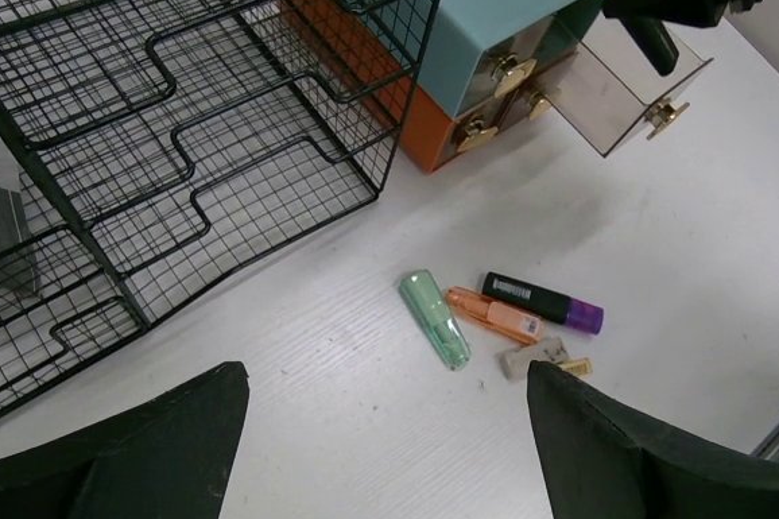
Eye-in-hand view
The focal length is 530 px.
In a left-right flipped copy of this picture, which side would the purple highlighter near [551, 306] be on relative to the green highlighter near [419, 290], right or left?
Left.
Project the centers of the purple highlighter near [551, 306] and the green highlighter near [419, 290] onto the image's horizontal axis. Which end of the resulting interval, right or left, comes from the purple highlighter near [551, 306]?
Right.
